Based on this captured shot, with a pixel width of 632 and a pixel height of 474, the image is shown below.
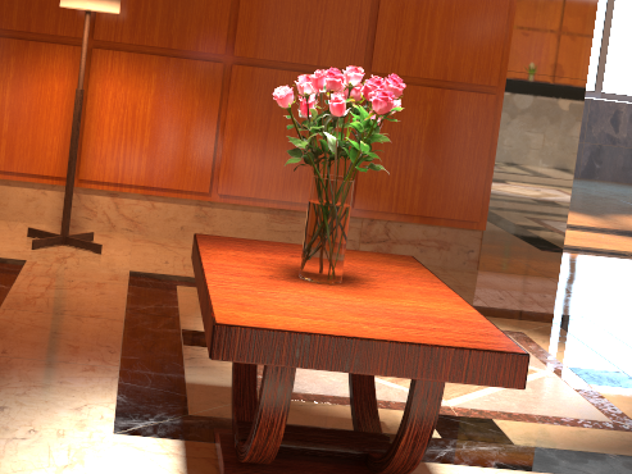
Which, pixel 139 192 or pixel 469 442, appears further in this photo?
pixel 139 192

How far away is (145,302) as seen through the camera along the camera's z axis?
4925 mm

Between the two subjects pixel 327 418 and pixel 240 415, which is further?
pixel 327 418

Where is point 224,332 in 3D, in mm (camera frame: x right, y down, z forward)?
(-203, 211, 2536)

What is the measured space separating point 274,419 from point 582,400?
191 centimetres

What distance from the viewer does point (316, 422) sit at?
12.0 ft

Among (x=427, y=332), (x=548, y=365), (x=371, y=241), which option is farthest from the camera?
(x=371, y=241)

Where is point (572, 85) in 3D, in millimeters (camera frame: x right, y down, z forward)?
(1503, -896, 6754)

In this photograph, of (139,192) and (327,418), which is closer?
(327,418)

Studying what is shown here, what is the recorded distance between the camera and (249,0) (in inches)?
250

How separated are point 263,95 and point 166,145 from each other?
0.63 m

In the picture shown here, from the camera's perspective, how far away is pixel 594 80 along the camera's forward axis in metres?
14.6

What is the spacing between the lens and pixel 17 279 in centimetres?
503

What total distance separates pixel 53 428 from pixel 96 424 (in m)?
0.14

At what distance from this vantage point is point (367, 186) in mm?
6643

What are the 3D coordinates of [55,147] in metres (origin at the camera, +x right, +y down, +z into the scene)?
(-1.48, -0.50, 6.35)

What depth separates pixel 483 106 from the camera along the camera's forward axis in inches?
262

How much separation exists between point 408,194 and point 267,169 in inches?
33.0

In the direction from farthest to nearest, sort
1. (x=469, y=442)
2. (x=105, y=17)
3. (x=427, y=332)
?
1. (x=105, y=17)
2. (x=469, y=442)
3. (x=427, y=332)

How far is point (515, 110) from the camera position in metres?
6.73

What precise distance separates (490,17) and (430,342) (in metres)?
4.29

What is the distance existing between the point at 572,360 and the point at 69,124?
306cm

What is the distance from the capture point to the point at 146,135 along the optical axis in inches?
252
